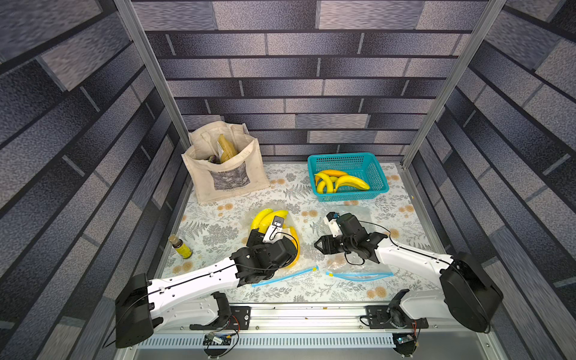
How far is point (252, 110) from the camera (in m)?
1.026
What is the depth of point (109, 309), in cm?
66.3
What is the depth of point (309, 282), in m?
0.831
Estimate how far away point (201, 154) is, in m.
1.029
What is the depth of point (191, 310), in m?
0.559
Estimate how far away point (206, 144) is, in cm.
101.7
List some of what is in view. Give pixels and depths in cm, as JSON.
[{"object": "yellow item in tote", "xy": [229, 150], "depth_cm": 95.7}, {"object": "beige canvas tote bag", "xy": [246, 172], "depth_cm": 98.6}]
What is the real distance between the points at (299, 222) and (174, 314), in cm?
59.2
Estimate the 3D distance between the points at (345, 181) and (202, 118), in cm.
75.5
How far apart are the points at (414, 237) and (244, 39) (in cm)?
105.6
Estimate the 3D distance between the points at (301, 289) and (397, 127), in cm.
88.9
